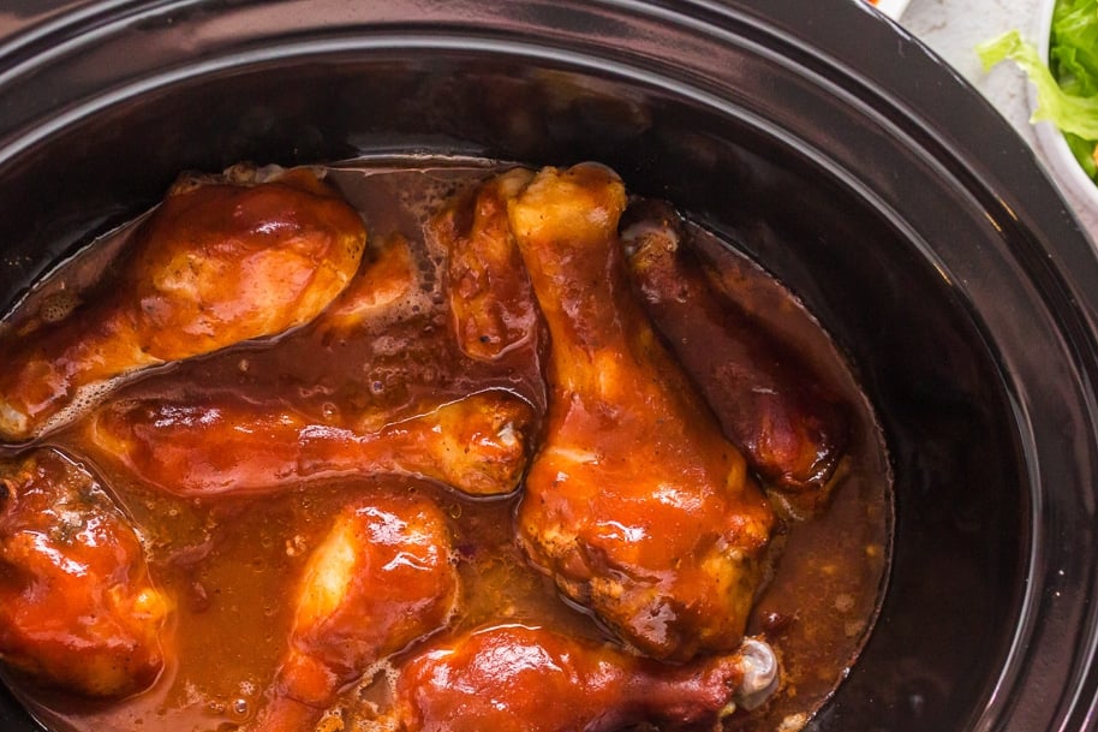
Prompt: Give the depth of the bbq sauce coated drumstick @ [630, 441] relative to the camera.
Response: ~478 mm

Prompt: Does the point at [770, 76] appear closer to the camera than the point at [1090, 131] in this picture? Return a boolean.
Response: true

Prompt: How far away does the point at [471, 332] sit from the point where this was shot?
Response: ~496 mm

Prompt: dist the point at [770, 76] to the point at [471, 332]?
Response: ~105 mm

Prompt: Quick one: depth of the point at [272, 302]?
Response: ~479 mm

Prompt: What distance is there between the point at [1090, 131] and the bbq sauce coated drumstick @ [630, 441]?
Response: ~159 mm

